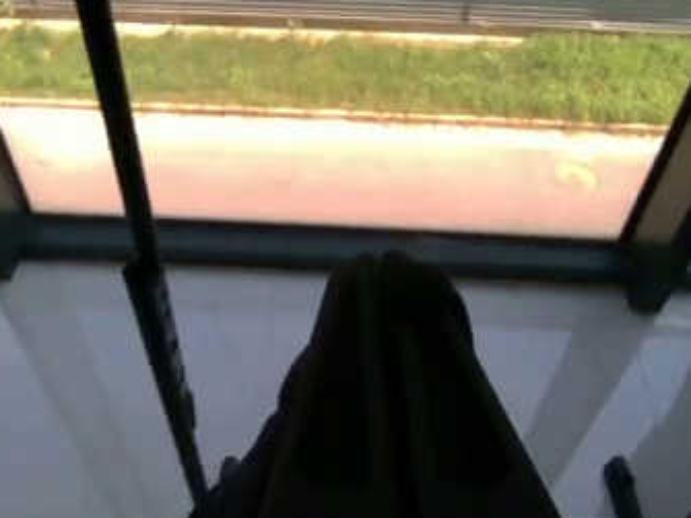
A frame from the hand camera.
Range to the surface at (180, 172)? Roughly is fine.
around 1.3m

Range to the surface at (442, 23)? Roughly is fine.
around 1.1m

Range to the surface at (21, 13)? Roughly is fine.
around 1.1m

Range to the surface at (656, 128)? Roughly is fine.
around 1.3m

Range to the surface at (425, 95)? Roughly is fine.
around 1.2m

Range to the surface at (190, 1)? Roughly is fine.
around 1.1m

